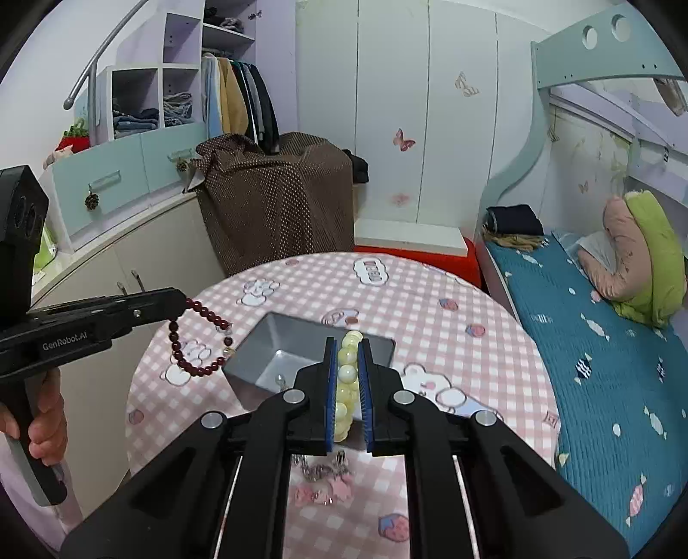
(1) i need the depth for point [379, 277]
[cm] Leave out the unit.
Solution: 46.9
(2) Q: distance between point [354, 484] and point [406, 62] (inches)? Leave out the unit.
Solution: 65.0
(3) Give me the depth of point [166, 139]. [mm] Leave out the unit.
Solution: 756
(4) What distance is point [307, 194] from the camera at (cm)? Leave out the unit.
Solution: 85.0
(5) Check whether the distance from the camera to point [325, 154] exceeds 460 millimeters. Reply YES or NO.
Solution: YES
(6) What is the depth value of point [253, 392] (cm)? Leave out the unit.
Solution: 21.4
